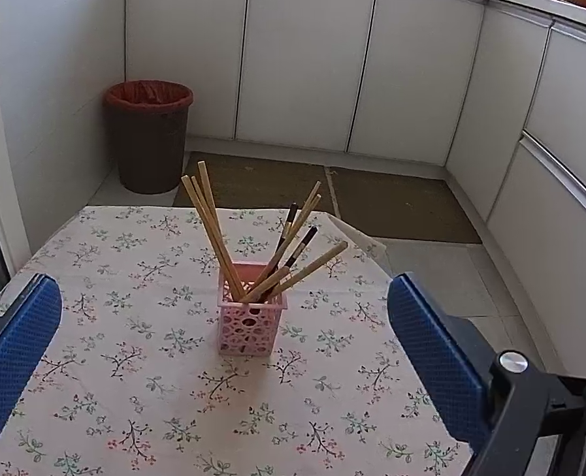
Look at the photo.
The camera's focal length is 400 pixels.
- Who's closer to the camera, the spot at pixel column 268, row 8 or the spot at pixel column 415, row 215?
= spot at pixel column 268, row 8
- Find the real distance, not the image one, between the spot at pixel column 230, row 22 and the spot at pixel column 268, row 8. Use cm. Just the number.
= 13.0
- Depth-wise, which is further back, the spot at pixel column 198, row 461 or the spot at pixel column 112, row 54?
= spot at pixel column 112, row 54
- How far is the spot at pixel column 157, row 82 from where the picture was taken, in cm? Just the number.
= 117.6
